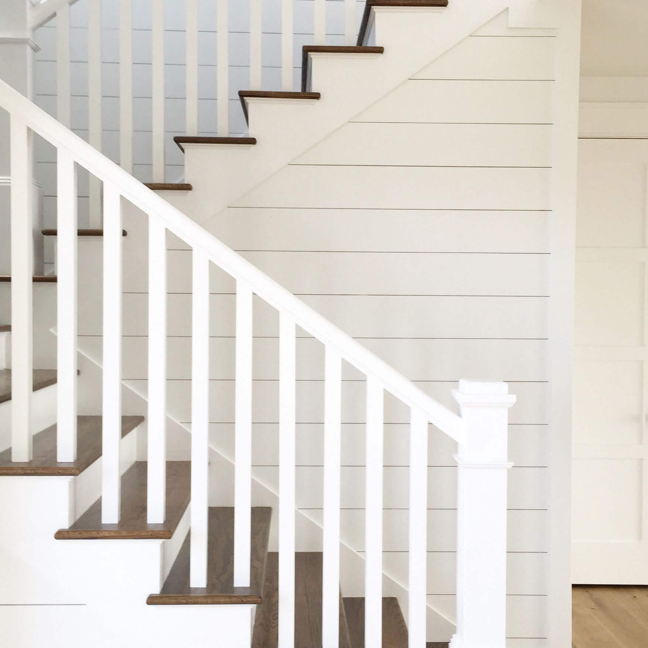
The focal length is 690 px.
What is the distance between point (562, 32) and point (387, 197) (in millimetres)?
829

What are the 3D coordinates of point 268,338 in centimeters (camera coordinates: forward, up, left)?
(250, -5, 20)

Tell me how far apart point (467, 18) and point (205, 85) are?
1.42m

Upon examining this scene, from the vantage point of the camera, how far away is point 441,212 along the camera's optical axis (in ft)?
8.12

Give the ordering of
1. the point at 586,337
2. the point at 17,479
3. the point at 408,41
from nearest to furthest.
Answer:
the point at 17,479
the point at 408,41
the point at 586,337

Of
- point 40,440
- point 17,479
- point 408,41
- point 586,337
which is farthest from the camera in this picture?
point 586,337

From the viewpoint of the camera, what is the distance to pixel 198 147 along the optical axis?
2.44m

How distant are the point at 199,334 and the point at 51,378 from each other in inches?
29.3

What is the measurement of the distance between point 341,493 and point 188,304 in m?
0.88

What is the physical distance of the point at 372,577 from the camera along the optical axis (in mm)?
1683

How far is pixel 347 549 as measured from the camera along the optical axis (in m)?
2.49

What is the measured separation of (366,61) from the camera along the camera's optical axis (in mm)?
2428

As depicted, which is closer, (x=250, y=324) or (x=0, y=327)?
(x=250, y=324)

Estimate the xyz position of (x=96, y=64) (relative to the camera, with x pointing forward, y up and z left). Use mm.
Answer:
(2483, 923, 809)

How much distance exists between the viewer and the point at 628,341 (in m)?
3.31

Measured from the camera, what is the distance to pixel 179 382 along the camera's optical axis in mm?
2508

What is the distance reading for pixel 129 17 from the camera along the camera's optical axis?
2485 mm

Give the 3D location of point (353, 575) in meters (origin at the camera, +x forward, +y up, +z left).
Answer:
(2.48, -0.91, -0.11)

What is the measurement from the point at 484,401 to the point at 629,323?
201 centimetres

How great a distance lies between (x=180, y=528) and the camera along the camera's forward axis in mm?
1961

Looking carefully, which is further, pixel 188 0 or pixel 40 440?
pixel 188 0

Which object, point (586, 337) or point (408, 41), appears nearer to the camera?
point (408, 41)

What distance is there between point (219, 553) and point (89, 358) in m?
0.90
